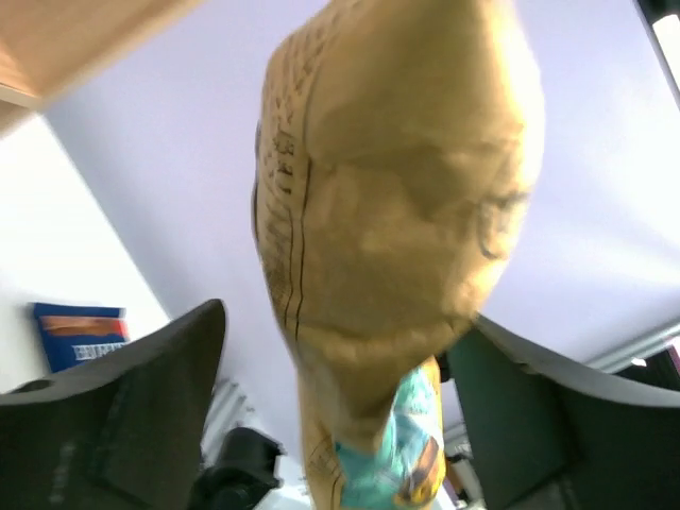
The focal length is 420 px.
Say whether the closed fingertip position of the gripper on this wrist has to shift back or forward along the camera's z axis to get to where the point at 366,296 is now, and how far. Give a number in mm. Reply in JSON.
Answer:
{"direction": "back", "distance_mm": 50}

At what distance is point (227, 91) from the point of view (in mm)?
723

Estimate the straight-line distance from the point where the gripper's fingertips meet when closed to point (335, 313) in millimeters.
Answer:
45

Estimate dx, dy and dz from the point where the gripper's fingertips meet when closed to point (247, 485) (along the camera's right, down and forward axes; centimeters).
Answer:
(-10.2, 23.0, 30.4)

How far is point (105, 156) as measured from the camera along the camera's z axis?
2.466ft

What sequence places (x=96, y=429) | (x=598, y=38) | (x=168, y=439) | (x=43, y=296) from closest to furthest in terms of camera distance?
(x=96, y=429)
(x=168, y=439)
(x=43, y=296)
(x=598, y=38)

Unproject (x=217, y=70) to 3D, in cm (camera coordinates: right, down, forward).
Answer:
(-21.7, -32.9, 71.8)

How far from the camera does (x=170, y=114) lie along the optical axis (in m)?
0.73

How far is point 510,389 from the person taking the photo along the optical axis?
0.09 meters

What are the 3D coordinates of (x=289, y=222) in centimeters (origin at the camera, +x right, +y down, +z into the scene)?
(-1.2, -0.9, 9.8)

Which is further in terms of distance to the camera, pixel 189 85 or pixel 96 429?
pixel 189 85

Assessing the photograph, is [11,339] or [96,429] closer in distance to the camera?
[96,429]

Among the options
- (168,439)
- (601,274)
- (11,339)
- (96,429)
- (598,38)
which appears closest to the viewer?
(96,429)

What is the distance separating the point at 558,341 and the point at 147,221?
800mm

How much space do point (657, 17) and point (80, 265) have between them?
984mm

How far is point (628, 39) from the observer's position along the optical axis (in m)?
0.67

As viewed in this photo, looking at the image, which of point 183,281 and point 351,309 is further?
point 183,281

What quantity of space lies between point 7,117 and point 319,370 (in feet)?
1.20

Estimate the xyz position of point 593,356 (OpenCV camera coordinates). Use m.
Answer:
(0.474, 0.183, 0.771)

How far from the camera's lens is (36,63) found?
12.55 inches

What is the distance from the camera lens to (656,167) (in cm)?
70.5

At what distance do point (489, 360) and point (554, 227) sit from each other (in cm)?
71.7

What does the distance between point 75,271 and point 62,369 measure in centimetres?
17.1

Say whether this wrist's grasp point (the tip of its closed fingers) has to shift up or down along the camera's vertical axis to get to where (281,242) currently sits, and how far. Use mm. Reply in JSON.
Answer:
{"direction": "up", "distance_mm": 23}

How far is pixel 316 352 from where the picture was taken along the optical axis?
111mm

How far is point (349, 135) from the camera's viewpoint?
0.08 metres

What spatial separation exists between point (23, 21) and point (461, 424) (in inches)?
33.66
